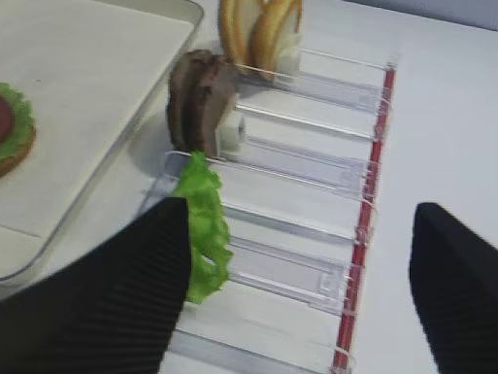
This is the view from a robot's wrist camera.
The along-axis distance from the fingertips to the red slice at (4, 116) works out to 28.2 cm.
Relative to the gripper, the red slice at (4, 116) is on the left.
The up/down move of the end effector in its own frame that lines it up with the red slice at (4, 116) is 7.5 cm down.
